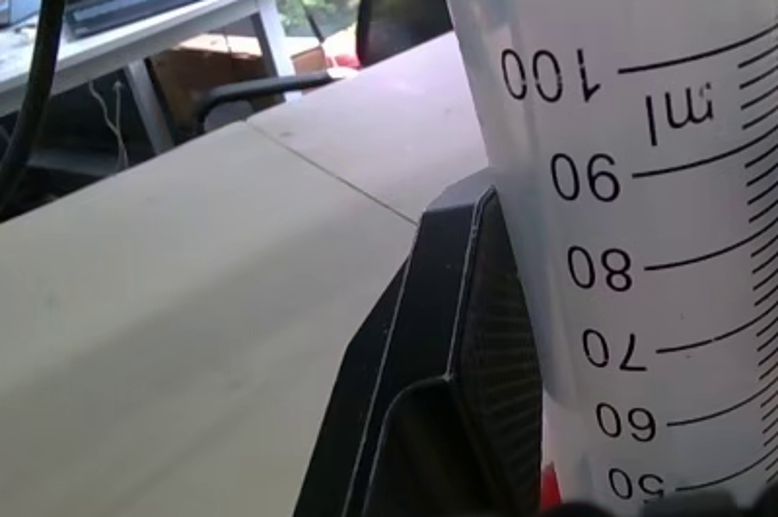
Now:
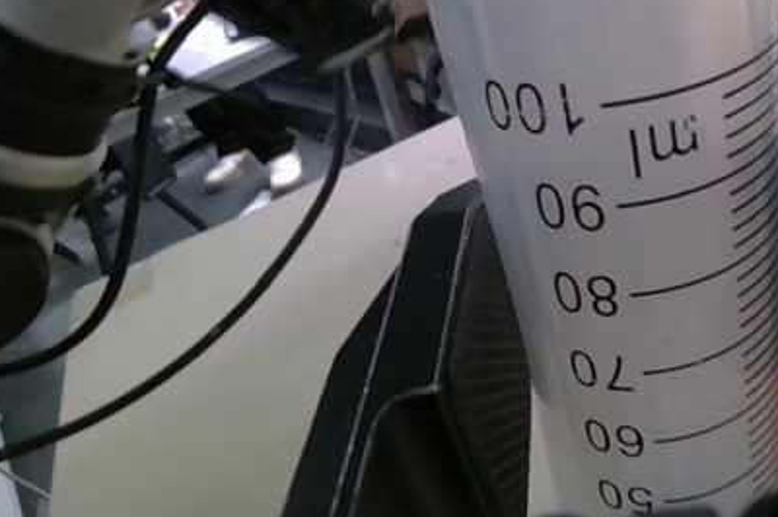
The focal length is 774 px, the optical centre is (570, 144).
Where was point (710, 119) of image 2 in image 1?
moved
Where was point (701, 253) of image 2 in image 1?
moved
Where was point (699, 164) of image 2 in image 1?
moved
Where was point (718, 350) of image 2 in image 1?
moved
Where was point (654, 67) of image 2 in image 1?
moved
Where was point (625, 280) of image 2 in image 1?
moved
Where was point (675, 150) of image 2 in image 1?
moved
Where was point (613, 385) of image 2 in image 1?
moved
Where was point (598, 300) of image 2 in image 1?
moved
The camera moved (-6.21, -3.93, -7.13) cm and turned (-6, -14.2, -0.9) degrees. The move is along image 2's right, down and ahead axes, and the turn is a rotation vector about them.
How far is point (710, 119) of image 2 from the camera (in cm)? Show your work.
In image 1: it moved, so can't triangulate
Depth ≈ 7.0 cm
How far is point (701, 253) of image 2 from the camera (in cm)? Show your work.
In image 1: it moved, so can't triangulate
Depth ≈ 7.5 cm
